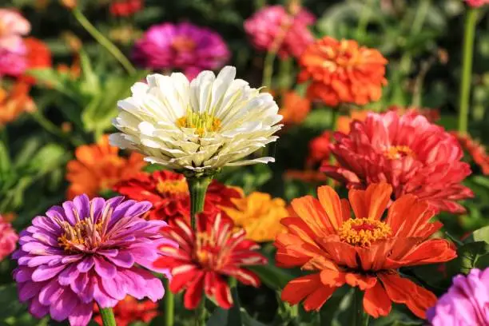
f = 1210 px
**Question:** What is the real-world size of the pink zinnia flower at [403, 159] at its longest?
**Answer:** Looks like 7.5 cm.

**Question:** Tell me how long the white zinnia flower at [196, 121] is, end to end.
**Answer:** That's around 8.0 cm.

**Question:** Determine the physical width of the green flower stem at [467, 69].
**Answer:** Approximately 0.7 cm.

